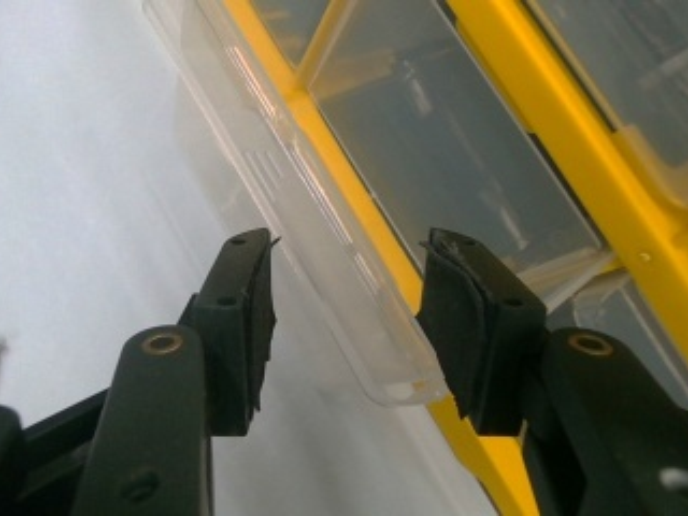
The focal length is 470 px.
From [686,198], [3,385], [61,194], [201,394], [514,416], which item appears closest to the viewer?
[201,394]

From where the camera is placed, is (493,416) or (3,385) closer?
(493,416)

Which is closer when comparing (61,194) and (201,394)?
(201,394)

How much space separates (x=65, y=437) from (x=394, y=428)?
15.9 cm

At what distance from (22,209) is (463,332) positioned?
167 millimetres

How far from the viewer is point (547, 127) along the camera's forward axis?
123mm

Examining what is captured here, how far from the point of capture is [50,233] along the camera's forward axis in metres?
0.17

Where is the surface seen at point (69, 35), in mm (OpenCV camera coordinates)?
(-122, -99, 198)

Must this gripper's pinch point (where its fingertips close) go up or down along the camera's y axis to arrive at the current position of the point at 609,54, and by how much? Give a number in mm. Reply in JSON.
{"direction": "up", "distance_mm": 54}

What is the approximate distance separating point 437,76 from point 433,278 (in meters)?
0.08

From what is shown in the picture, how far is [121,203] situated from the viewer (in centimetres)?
18.4

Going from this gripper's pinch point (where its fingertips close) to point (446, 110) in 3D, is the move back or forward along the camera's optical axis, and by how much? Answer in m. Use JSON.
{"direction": "forward", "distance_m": 0.038}

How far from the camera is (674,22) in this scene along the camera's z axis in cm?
10.3

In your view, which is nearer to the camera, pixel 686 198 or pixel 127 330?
pixel 686 198

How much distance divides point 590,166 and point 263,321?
0.09 metres

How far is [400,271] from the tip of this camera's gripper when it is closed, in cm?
8.6

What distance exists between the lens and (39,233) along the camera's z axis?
0.17m

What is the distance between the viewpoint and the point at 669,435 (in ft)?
0.18

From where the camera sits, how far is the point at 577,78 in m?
0.12

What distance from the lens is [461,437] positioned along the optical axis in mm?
195

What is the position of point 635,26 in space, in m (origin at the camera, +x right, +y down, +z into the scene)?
(0.065, -0.051, 0.108)

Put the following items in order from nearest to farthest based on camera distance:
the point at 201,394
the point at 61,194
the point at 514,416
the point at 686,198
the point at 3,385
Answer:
the point at 201,394, the point at 514,416, the point at 686,198, the point at 3,385, the point at 61,194

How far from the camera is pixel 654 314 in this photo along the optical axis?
12.3 cm

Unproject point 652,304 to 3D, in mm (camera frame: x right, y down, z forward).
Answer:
(76, 11, 121)

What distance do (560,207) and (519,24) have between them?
49mm

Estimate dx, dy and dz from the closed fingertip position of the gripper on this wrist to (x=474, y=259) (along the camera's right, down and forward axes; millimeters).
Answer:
(24, -6, -20)

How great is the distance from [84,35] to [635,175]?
8.63 inches
